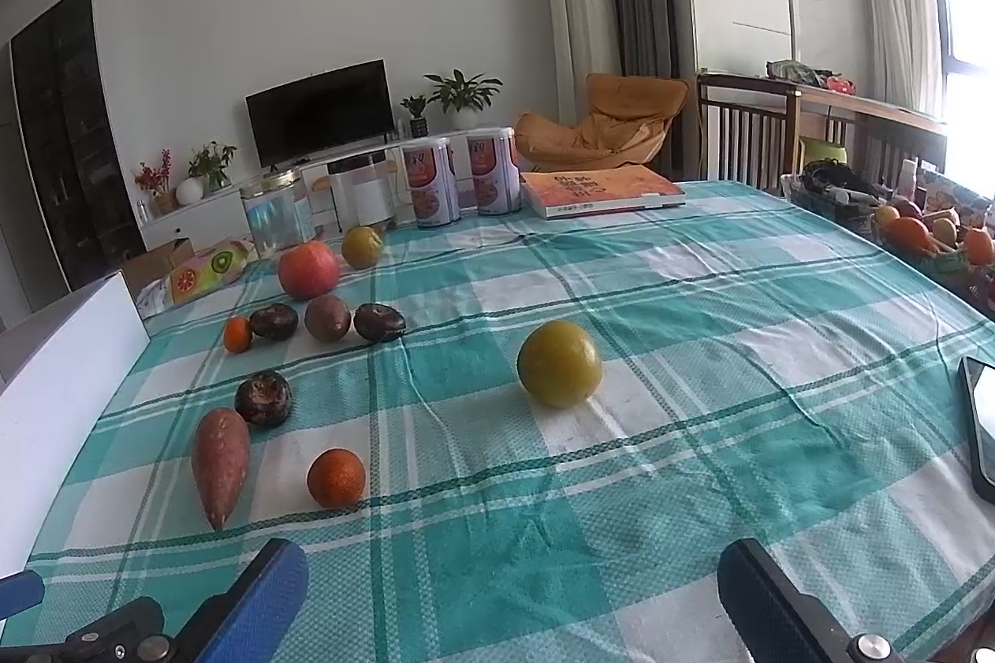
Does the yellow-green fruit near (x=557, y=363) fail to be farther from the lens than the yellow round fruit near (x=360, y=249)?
Yes
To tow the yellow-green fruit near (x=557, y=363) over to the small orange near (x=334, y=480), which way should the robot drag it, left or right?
Left
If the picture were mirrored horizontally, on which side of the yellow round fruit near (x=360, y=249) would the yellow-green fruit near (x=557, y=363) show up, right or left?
Left
